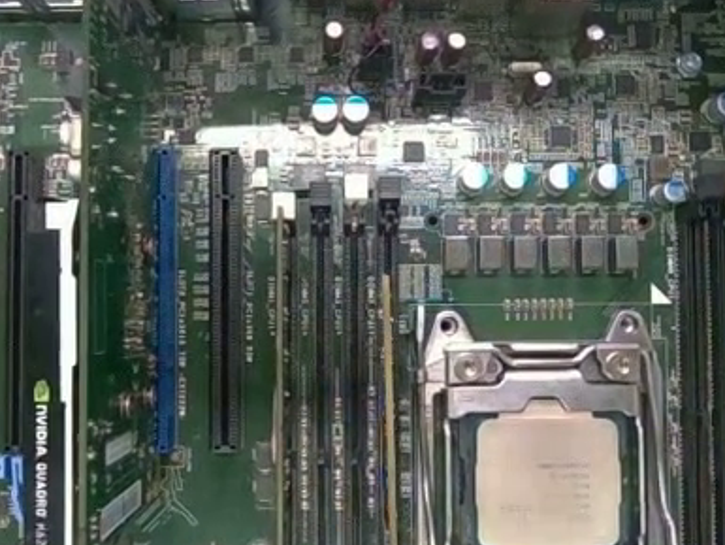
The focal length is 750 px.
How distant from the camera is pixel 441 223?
0.762 ft

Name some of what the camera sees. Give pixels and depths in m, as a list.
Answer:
- silver CPU socket [556,481]: 0.220 m
- black graphics card [51,406]: 0.156 m

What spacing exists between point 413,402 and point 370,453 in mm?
20

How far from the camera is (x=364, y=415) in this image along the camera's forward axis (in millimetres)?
225

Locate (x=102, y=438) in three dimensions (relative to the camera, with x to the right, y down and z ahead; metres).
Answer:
(-0.059, 0.037, 0.166)

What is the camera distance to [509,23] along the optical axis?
0.237 metres

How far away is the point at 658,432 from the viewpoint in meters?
0.225

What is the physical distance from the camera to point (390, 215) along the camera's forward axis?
222 mm

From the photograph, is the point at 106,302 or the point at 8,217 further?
the point at 8,217

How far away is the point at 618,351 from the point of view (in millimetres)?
228

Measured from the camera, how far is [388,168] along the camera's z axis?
23.3cm

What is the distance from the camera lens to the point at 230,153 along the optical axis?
226mm

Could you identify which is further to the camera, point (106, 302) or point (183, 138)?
point (183, 138)

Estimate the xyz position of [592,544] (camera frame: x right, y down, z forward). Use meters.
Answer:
(0.069, 0.081, 0.220)

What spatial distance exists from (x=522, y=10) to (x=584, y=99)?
3.5 centimetres

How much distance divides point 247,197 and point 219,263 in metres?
0.023

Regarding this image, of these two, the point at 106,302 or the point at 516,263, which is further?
the point at 516,263

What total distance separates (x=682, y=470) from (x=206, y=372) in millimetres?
150
